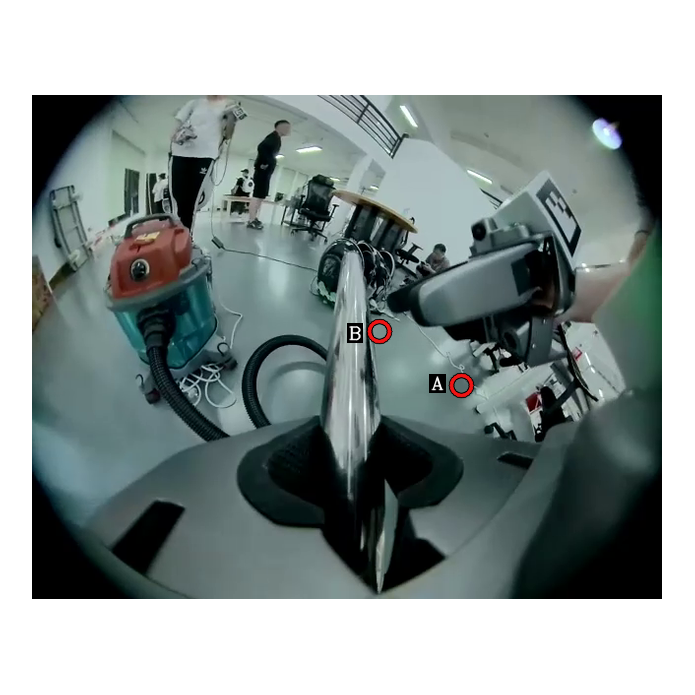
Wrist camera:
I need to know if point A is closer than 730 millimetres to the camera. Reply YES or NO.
NO

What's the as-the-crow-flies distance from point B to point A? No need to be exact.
798 millimetres

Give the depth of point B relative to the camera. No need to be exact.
1021 millimetres

